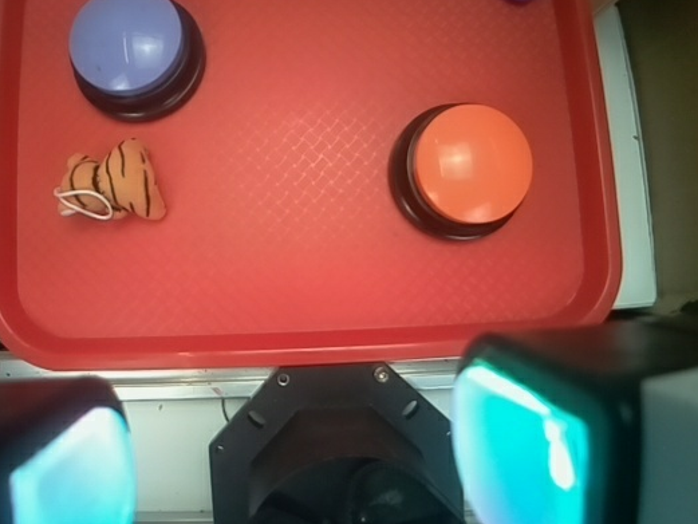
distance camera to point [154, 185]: 26.0 cm.
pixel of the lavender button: [131, 43]
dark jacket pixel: Not in view.
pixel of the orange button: [470, 168]
